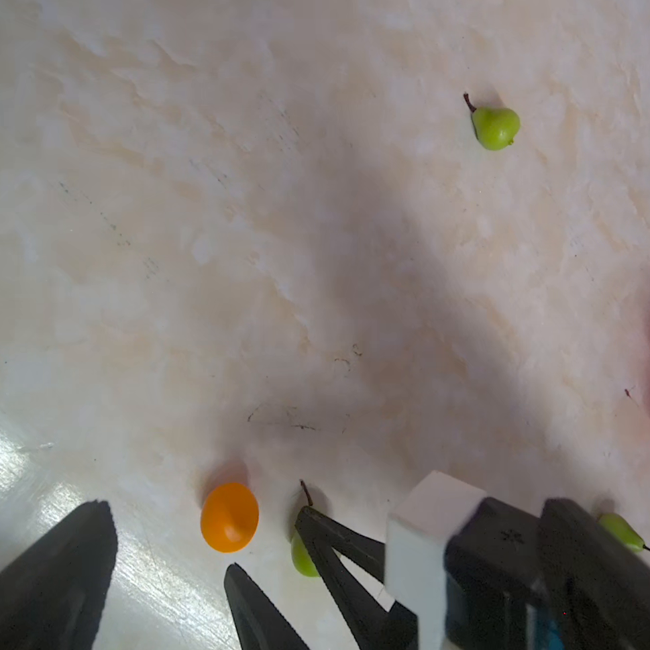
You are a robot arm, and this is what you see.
Prompt: Which side of the orange at 228,520 is its far side from the gripper, left or right, as the camera sees it?
Response: left

Prompt: If the robot grabbed at the view's centre and missed the green fruit at 496,123, which way should the next attempt move, right or left?
Response: right

Prompt: Which way should the wrist shift in the image, right or left, to go from hovering above the orange at 228,520 to hovering above the green fruit at 496,123?
Response: right

